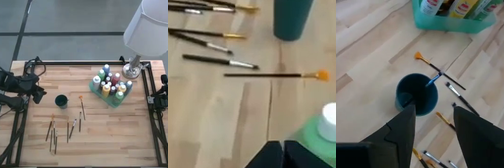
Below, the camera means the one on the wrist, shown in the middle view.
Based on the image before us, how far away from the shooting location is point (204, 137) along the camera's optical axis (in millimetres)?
450

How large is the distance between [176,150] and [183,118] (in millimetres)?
56

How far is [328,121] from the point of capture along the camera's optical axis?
0.27m

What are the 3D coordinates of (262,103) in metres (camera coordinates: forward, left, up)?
(0.509, -0.016, -0.030)

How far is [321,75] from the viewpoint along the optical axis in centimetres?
56.7

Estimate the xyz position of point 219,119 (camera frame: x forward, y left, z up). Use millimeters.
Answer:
(477, 47, -52)

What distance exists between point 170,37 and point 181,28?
37mm

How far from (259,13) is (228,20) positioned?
0.238ft

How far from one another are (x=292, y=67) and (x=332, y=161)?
31.6 centimetres

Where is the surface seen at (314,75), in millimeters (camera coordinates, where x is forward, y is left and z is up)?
(566, -107, 13)

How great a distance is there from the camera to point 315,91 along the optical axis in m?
0.54

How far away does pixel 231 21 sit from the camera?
2.210 feet

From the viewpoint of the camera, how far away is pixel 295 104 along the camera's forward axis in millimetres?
514

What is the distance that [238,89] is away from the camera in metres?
0.53

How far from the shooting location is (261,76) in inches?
21.83

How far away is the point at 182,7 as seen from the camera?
69.5 centimetres
